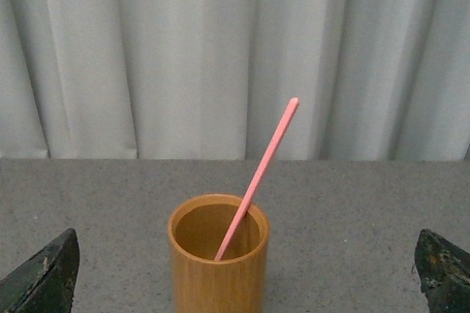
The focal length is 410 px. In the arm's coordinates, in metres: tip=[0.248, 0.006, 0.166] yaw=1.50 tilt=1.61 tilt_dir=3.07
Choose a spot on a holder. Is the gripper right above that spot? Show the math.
Holder: pixel (217, 309)
Going straight down, the gripper lands: below the image
Gap right in the image ≈ -0.004 m
Gap up in the image ≈ 0.143 m
Image right, in the arm's axes = (cos(yaw), sin(yaw)) = (cos(1.50), sin(1.50)) = (0.071, 0.997)
Image up, in the arm's axes = (-sin(yaw), cos(yaw)) = (-0.997, 0.071)
Move = gap right · image right + gap up · image up = -0.004 · (0.071, 0.997) + 0.143 · (-0.997, 0.071) = (-0.143, 0.006) m
Goal = tip + move = (0.248, 0.006) + (-0.143, 0.006) = (0.105, 0.012) m
Distance to move = √((-0.143)² + 0.006²) = 0.143 m
Lined up (within 0.02 m)? 0.143 ≥ 0.02, so no
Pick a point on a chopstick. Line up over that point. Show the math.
Chopstick: pixel (261, 167)
Going straight down, the gripper lands: below the image
Gap right in the image ≈ 0.034 m
Gap up in the image ≈ 0.209 m
Image right, in the arm's axes = (cos(yaw), sin(yaw)) = (cos(1.50), sin(1.50)) = (0.071, 0.997)
Image up, in the arm's axes = (-sin(yaw), cos(yaw)) = (-0.997, 0.071)
Move = gap right · image right + gap up · image up = 0.034 · (0.071, 0.997) + 0.209 · (-0.997, 0.071) = (-0.206, 0.049) m
Goal = tip + move = (0.248, 0.006) + (-0.206, 0.049) = (0.042, 0.055) m
Distance to move = √((-0.206)² + 0.049²) = 0.212 m
Lined up before moving (within 0.02 m)? 0.212 ≥ 0.02, so no
